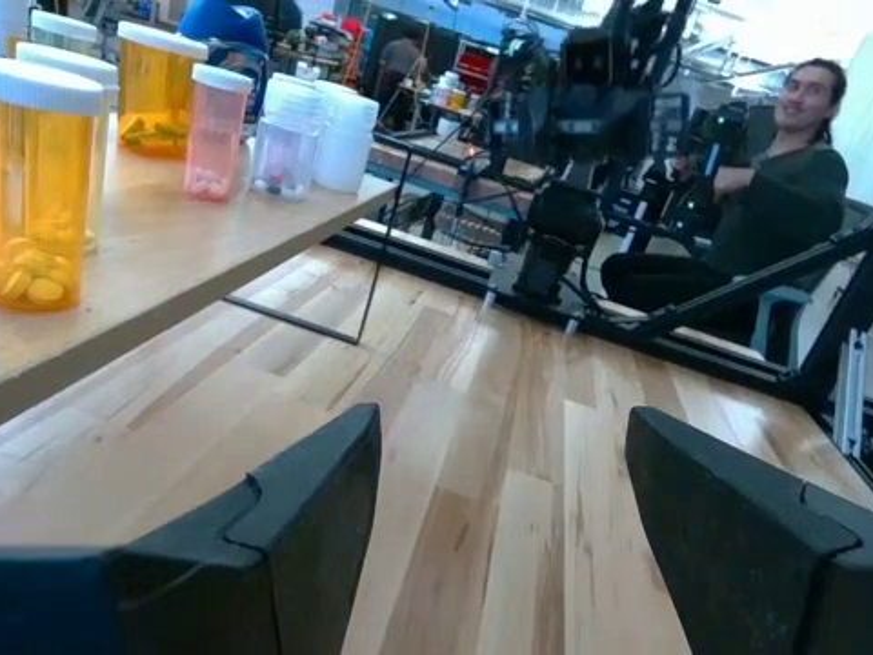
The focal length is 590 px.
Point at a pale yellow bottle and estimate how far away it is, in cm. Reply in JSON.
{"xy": [40, 102], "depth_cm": 13.8}
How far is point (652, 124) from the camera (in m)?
0.577
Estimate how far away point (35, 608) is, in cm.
3.4
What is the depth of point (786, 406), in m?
0.724
